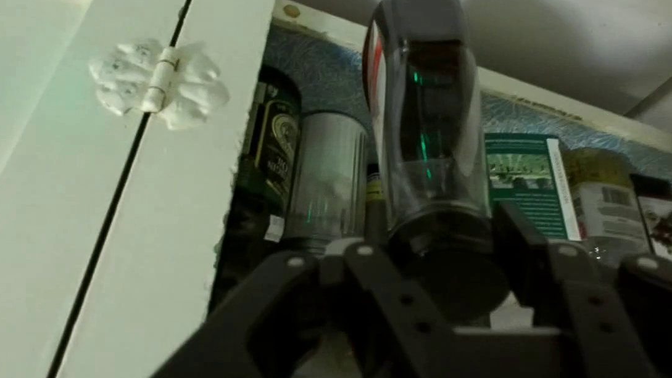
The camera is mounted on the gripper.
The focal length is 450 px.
- Does the surface at (x=221, y=278) or the dark green bottle seen at (x=274, y=136) sit farther from the camera?
- The dark green bottle seen at (x=274, y=136).
- Estimate the camera's range to the surface at (x=619, y=336).
- Approx. 8.3 cm.
- Camera-to-surface at (x=202, y=207) range?
- Approx. 20.9 cm.
- Give the depth of the surface at (x=439, y=174) relative to the camera.
- Approx. 15.7 cm.
